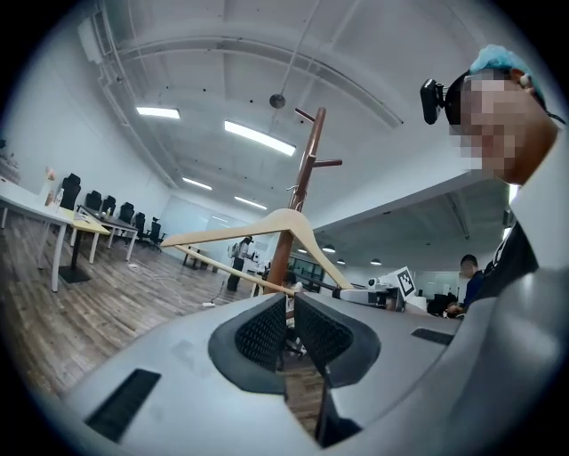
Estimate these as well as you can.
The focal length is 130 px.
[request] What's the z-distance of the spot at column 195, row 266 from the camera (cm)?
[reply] The spot at column 195, row 266 sits about 398.8 cm away.
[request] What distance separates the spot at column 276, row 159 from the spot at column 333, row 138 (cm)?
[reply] About 163.9 cm.
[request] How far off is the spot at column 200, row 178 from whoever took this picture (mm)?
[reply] 5121 mm, roughly.
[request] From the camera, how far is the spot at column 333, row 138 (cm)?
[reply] Depth: 228.1 cm.
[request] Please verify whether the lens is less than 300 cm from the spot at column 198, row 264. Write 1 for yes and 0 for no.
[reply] 0
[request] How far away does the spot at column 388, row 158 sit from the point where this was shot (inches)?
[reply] That's 63.0 in.
